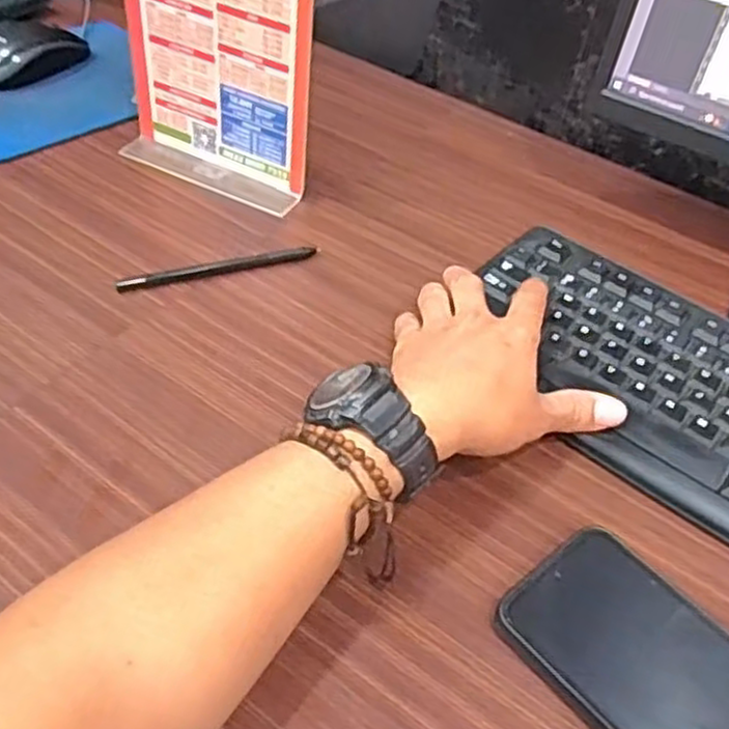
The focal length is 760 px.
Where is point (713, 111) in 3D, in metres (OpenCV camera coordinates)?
(0.232, -0.168, 0.522)

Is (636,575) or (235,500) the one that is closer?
(235,500)

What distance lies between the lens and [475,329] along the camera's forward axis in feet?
1.33

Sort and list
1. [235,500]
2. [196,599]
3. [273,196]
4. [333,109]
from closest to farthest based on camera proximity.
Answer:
[196,599]
[235,500]
[273,196]
[333,109]

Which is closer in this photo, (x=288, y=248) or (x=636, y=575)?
(x=636, y=575)

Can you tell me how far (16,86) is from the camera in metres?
0.65

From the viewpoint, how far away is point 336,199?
59.1cm

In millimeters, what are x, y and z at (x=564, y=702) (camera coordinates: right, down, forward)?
(87, 148, 333)

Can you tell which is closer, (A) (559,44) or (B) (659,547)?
(B) (659,547)

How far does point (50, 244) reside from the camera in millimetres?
509

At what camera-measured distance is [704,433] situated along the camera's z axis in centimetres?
42.9

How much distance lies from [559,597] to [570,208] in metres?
0.36

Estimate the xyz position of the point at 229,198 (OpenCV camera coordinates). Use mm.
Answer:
(-103, -125, 580)

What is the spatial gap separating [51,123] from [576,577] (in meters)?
0.54

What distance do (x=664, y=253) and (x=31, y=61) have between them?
0.56 meters

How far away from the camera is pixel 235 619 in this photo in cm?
28.3

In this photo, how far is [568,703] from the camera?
0.33 m

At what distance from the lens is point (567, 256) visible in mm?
532

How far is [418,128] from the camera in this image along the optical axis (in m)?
0.67

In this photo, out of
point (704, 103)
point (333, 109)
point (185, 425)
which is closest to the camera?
point (185, 425)

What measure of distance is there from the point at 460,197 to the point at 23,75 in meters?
0.39

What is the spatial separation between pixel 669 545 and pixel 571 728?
0.12 metres

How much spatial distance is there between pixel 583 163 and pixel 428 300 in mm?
293
